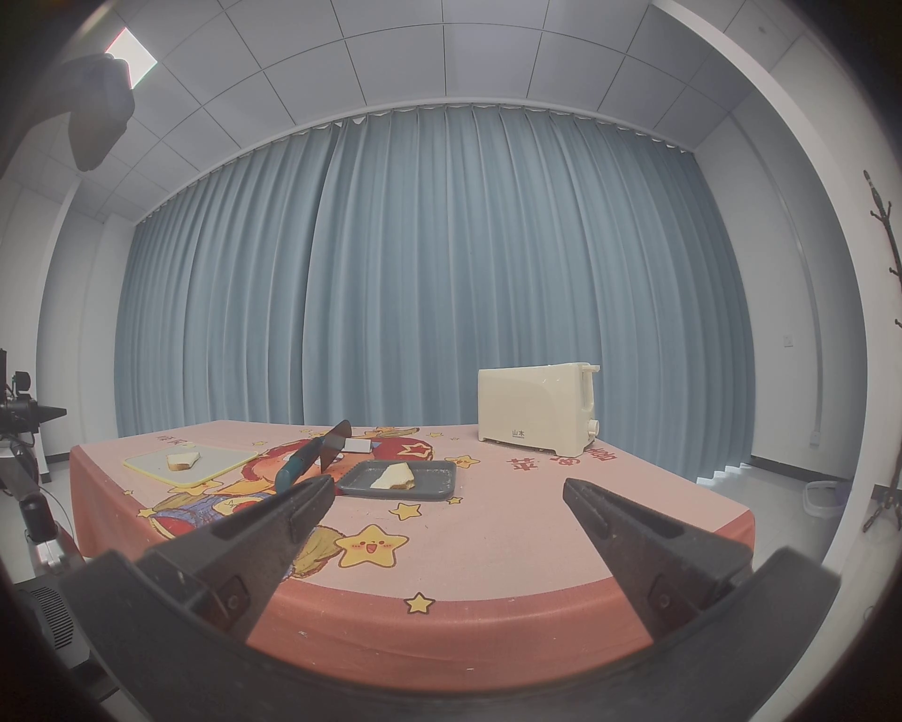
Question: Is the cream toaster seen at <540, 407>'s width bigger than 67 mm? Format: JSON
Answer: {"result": true}

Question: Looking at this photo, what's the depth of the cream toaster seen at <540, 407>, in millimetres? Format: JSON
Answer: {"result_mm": 417}

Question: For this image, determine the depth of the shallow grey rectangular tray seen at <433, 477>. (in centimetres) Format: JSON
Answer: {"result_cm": 33.7}

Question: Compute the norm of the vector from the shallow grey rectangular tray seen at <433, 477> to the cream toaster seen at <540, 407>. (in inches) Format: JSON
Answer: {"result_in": 8.6}

